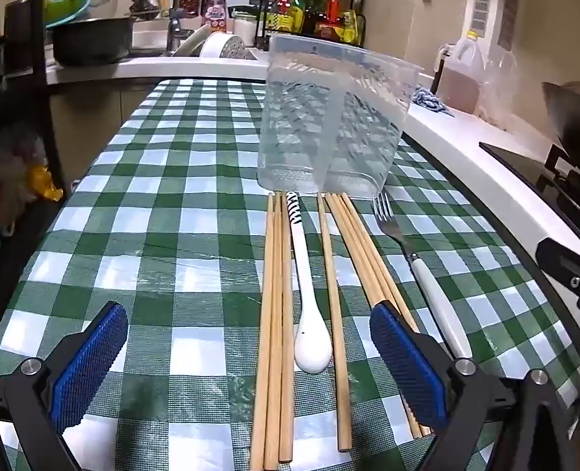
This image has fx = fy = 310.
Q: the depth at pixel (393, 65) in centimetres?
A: 23.6 centimetres
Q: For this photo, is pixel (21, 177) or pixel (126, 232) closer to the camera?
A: Pixel (126, 232)
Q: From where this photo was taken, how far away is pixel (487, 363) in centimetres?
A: 18.0 centimetres
